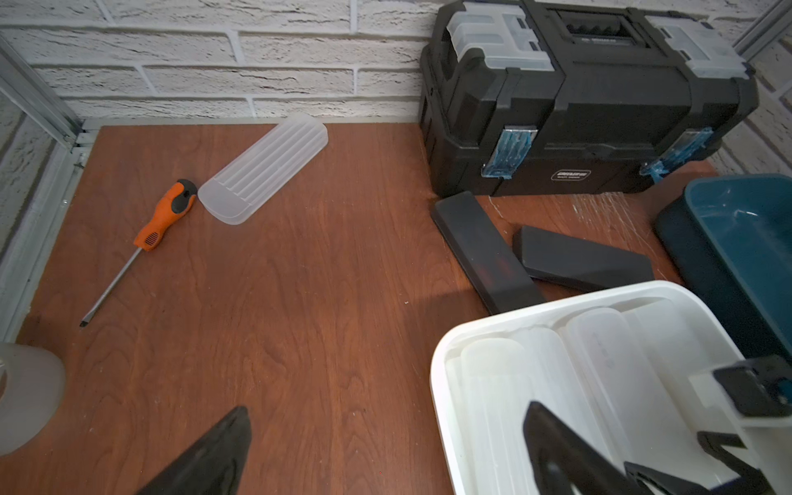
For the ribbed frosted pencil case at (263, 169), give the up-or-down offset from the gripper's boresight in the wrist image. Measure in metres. Up 0.006 m.
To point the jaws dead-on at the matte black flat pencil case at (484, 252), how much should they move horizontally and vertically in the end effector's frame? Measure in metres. Right 0.134 m and down 0.085 m.
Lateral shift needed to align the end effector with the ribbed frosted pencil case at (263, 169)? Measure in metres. Left 0.193 m.
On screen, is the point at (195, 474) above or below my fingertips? Below.
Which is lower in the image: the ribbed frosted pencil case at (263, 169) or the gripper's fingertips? The gripper's fingertips.
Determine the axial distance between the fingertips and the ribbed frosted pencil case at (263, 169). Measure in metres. 0.371 m.
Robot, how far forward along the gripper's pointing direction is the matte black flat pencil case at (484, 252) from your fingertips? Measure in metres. 0.288 m.
